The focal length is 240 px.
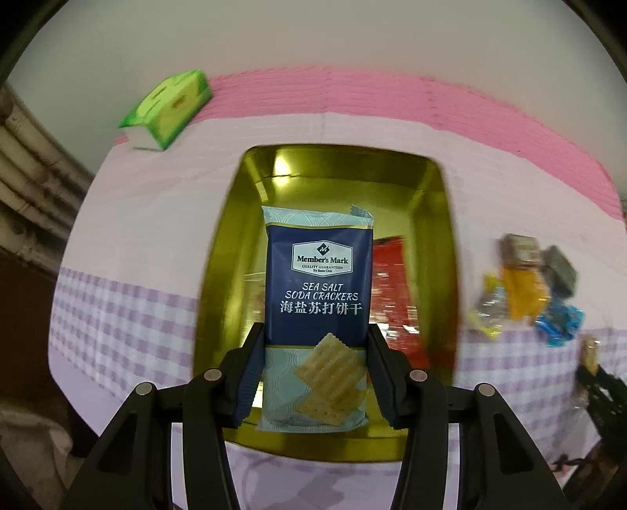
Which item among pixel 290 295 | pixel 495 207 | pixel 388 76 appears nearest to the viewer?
pixel 290 295

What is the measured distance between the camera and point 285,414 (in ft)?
0.320

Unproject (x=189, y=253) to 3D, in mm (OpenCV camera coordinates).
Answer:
(-122, -11, 216)

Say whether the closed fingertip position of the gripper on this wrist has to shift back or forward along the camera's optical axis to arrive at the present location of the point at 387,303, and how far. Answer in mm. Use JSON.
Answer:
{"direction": "forward", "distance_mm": 49}

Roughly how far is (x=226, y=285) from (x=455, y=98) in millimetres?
423

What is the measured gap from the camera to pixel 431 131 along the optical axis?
250mm

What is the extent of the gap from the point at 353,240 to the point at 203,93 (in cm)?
36.4

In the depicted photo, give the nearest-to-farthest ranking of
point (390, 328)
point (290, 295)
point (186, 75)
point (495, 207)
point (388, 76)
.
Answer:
point (290, 295), point (390, 328), point (495, 207), point (186, 75), point (388, 76)

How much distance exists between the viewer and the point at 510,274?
0.588ft

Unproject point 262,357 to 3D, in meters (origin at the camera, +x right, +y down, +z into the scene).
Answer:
(-0.023, 0.041, 0.101)

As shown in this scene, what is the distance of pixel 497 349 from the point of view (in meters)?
0.167

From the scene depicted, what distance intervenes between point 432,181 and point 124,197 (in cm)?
37.7

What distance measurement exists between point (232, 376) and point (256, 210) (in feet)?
0.571

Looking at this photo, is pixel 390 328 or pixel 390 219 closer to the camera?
pixel 390 328

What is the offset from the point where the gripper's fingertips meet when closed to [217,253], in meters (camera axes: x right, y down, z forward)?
(-0.072, -0.043, 0.043)

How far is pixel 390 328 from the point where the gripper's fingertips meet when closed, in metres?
0.075

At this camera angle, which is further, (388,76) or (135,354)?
(388,76)

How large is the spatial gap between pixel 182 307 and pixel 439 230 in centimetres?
23.4

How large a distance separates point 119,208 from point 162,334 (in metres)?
0.198

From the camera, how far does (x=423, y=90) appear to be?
0.914 feet

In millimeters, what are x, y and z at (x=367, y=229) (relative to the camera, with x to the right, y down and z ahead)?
(25, -16, 110)

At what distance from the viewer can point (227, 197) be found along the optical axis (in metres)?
0.180

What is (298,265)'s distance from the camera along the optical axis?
10.7cm

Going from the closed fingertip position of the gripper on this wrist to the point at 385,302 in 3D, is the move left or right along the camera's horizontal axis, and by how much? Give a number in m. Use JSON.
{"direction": "right", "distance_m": 0.056}

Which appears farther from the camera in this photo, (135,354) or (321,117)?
(321,117)

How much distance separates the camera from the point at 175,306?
199 millimetres

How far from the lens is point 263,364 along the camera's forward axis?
10.3cm
